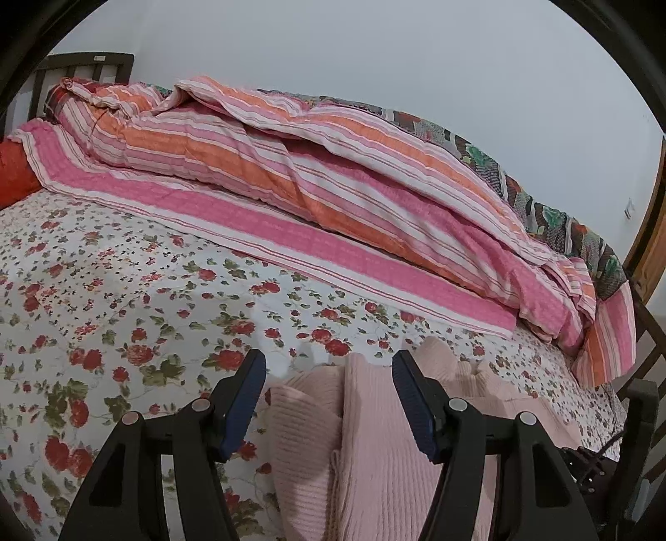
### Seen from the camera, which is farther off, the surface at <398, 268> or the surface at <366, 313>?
the surface at <398, 268>

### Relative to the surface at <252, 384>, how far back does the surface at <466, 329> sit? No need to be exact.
26 centimeters

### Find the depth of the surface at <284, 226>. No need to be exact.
37 centimeters

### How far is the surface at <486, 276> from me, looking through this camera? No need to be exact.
39 centimeters

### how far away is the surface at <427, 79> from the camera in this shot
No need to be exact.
44 centimeters

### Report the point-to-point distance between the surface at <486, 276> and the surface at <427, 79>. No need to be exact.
50 centimeters

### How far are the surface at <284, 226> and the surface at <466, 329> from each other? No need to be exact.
32 centimeters

